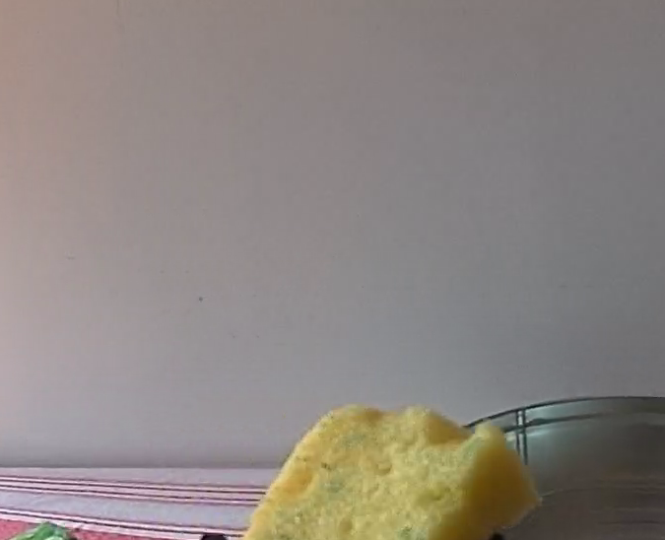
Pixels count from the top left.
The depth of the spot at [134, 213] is 18.2 in.
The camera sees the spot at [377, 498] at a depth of 4.1 in.
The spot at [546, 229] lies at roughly 15.1 in from the camera.
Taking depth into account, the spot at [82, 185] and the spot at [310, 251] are 8.1 in apart.
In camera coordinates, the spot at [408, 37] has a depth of 15.1 in.
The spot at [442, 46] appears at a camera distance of 15.0 in.
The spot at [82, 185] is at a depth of 18.6 in.
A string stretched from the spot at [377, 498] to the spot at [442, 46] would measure 13.5 in.
